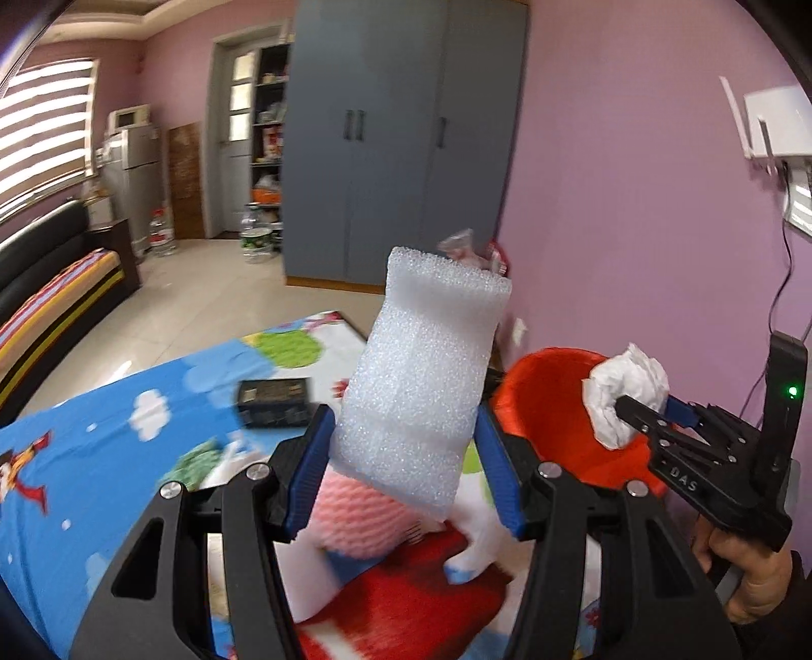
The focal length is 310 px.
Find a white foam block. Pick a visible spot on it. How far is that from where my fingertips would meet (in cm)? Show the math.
Where the fingertips would meet: pixel (403, 415), depth ≈ 13.1 cm
White foam block: pixel (404, 427), depth ≈ 10.5 cm
Forward = object depth - fingertip depth = 10.5 - 13.1 = -2.6 cm
Right of the fingertips ≈ 0.0 cm
Down from the fingertips ≈ -0.2 cm
Distance = √(forward² + right² + down²) = √((-2.6)² + 0.0² + (-0.2)²) = 2.6 cm
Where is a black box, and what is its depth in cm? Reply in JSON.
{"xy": [266, 404], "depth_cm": 28.8}
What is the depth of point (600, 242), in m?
0.61
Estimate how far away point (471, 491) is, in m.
0.27
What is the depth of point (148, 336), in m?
1.29
